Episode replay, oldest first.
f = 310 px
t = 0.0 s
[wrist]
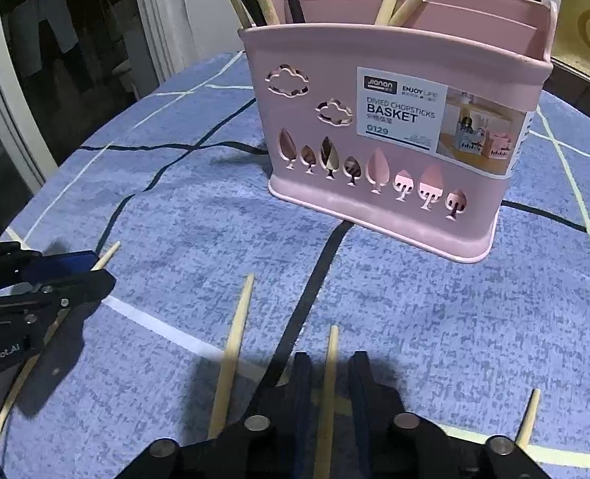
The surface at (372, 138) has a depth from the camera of 138 millimetres.
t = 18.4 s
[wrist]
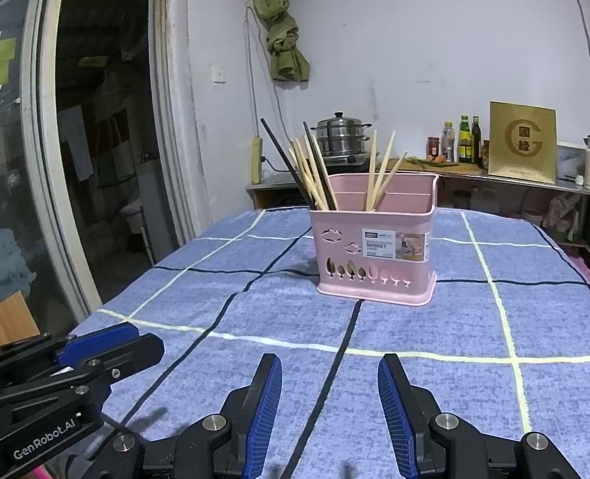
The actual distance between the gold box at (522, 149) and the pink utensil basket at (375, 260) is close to 1059 millimetres.
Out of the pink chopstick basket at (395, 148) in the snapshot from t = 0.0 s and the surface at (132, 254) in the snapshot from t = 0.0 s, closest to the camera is the pink chopstick basket at (395, 148) in the snapshot from t = 0.0 s.
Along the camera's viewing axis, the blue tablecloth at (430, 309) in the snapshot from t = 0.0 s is 129 millimetres out.
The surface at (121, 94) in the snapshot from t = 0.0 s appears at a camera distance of 2576 millimetres.
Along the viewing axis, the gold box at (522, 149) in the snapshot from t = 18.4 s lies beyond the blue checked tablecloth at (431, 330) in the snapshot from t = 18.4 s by 659 millimetres.
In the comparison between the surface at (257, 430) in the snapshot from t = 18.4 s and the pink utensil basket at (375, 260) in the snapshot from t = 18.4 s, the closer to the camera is the surface at (257, 430) in the snapshot from t = 18.4 s.
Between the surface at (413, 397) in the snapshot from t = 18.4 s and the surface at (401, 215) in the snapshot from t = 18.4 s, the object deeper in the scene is the surface at (401, 215) in the snapshot from t = 18.4 s.
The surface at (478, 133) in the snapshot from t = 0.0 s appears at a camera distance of 103 millimetres.
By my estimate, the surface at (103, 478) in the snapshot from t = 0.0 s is 92 millimetres from the camera.
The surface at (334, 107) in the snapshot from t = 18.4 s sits 1706 millimetres from the camera.
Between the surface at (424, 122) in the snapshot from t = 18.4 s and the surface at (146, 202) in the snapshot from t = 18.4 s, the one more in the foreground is the surface at (424, 122) in the snapshot from t = 18.4 s.
